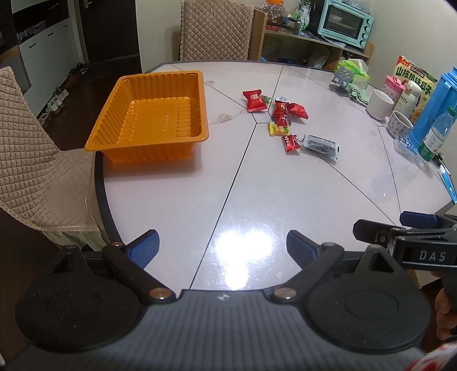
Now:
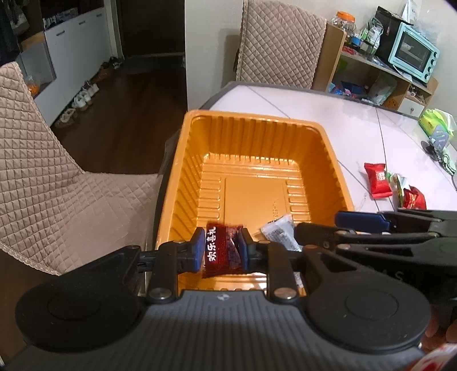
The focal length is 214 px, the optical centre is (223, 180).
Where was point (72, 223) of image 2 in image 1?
[53, 187]
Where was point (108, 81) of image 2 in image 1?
[77, 86]
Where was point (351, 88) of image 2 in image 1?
[286, 63]
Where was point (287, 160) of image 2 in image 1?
[182, 97]
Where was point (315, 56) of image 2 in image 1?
[246, 39]
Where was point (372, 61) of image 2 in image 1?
[298, 35]
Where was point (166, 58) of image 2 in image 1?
[128, 60]
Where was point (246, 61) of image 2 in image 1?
[187, 51]
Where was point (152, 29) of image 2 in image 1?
[113, 34]
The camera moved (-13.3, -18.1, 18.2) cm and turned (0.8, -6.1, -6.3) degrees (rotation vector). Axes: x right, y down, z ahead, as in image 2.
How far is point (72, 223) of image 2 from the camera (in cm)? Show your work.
In image 1: (53, 187)
Lens distortion: too large to triangulate
Depth ~ 58.1 cm
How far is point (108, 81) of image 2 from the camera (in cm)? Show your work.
In image 1: (77, 86)
Lens distortion: too large to triangulate
Depth ~ 201.9 cm
